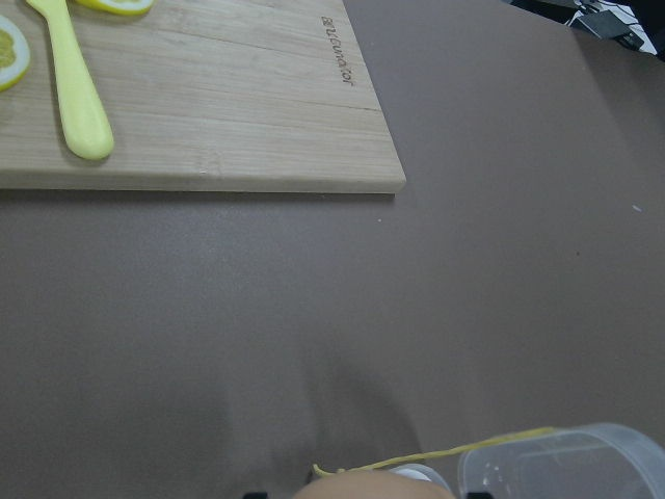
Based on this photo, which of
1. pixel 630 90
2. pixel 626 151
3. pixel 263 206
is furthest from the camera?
pixel 630 90

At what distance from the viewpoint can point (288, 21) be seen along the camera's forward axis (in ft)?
1.198

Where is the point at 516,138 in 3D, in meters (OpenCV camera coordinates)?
(0.179, -0.111, 0.472)

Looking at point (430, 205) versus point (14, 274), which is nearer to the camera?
point (14, 274)

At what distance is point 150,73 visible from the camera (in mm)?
286

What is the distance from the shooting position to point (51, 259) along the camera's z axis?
23.3cm

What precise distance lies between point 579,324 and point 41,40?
419 mm

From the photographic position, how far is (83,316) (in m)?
0.228

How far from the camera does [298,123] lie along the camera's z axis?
0.324 m

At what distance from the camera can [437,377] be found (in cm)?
30.5

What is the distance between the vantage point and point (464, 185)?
403 mm

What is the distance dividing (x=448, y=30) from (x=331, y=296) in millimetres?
352

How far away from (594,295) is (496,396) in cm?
16.4

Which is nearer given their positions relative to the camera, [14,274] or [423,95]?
[14,274]

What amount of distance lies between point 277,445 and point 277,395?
2.4cm

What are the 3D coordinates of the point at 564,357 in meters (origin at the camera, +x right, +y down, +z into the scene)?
(0.176, 0.080, 0.367)

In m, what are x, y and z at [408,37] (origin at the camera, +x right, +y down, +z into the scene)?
(0.072, -0.205, 0.461)

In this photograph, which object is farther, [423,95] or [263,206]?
[423,95]

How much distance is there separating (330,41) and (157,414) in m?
0.297

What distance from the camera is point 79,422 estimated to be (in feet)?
0.685

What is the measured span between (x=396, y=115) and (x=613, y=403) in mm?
283

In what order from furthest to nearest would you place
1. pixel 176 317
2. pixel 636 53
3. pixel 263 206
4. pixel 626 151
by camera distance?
pixel 636 53, pixel 626 151, pixel 263 206, pixel 176 317

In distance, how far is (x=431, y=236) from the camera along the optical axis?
0.358 metres
